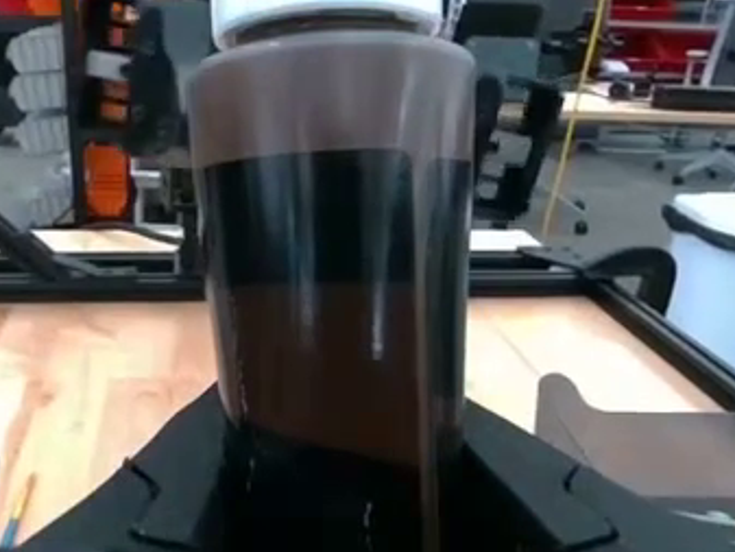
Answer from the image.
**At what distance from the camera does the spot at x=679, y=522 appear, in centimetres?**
About 6.7 cm.

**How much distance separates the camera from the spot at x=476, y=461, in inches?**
Approximately 3.1 in.

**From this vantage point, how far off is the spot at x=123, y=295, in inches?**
Around 23.5 in.

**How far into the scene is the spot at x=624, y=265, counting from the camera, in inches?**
Looks like 28.0 in.

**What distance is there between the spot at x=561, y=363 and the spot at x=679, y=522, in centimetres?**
Straight line: 53.4 cm.

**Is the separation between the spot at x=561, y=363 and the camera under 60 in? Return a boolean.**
true

